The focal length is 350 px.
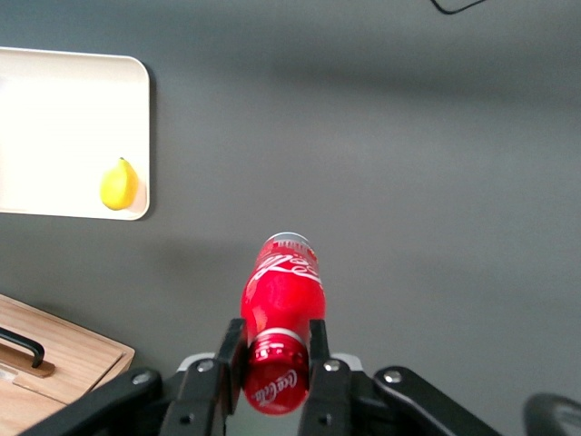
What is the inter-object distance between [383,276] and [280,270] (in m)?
0.48

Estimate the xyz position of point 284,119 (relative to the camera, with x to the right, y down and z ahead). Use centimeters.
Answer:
(-1.7, -16.6, 58.6)

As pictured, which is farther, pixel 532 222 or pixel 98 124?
pixel 532 222

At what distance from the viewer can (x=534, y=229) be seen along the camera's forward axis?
0.62 meters

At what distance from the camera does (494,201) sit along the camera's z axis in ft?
2.02

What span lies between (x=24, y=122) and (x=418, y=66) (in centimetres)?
66.6

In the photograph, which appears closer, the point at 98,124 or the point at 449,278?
the point at 98,124

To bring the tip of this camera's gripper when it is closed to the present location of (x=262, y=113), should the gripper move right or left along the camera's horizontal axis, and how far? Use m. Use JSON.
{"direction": "left", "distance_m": 0.043}

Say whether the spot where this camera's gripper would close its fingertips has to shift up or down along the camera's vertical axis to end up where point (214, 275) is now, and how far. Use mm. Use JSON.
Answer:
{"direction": "down", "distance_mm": 49}

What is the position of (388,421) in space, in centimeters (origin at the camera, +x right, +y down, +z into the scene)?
(2.6, 5.5, 9.4)

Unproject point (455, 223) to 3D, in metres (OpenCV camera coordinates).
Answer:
(0.286, 0.010, 0.620)

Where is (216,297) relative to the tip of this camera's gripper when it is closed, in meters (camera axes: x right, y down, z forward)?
(-0.132, 0.090, 0.479)

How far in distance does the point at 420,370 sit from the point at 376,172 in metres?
0.39

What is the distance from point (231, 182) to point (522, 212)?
51.7cm

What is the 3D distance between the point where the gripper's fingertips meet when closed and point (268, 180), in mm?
464

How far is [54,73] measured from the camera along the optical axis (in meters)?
0.57

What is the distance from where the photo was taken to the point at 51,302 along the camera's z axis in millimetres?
631

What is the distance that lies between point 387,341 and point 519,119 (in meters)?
0.46

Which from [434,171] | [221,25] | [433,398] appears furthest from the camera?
[434,171]

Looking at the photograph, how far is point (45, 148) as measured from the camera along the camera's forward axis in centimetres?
58.9

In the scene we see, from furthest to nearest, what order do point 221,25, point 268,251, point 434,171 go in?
point 434,171, point 221,25, point 268,251

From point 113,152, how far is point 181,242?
19.0 centimetres

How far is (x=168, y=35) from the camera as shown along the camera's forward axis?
563 mm

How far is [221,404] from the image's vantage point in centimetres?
10.7

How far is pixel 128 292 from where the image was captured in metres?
0.63

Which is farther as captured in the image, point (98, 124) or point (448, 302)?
point (448, 302)

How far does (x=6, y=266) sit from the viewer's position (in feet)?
2.03
